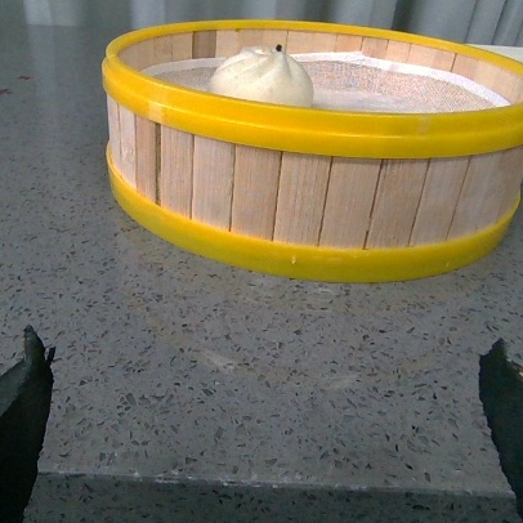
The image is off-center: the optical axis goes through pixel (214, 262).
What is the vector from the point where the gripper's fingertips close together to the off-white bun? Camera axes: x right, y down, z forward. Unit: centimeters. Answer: (1.5, -11.7, 16.0)
